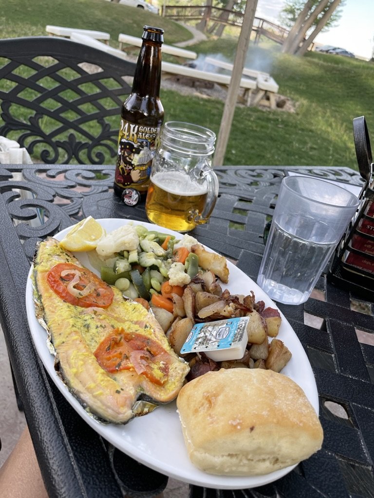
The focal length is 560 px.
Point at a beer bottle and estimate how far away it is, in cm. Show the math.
Position in the image: (140, 121)
Opposite edges: (128, 204), (154, 27)
Span in the image = √((154 - 128)² + (204 - 27)²) = 179 px
Real span ≈ 22.2 cm
Distance = focal length · real span / span in the image = 560 · 22.2 / 179 = 69.5 cm
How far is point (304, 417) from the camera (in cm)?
42.8
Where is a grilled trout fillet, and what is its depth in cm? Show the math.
Position in the image: (95, 336)
Opposite edges: (35, 257), (156, 403)
Span in the image = √((156 - 35)² + (403 - 257)²) = 190 px
Real span ≈ 15.9 cm
Distance = focal length · real span / span in the image = 560 · 15.9 / 190 = 46.9 cm
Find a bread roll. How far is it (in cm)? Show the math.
Position in the image: (247, 421)
Opposite edges: (179, 415), (322, 431)
Span in the image = √((322 - 179)² + (431 - 415)²) = 144 px
Real span ≈ 10.7 cm
Distance = focal length · real span / span in the image = 560 · 10.7 / 144 = 41.6 cm
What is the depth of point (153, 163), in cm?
71.3
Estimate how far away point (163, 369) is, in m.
0.472
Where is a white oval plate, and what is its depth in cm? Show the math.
Position in the image: (163, 421)
Opposite edges: (28, 319), (293, 467)
Span in the image = √((293 - 28)² + (467 - 319)²) = 304 px
Real span ≈ 22.9 cm
Distance = focal length · real span / span in the image = 560 · 22.9 / 304 = 42.2 cm
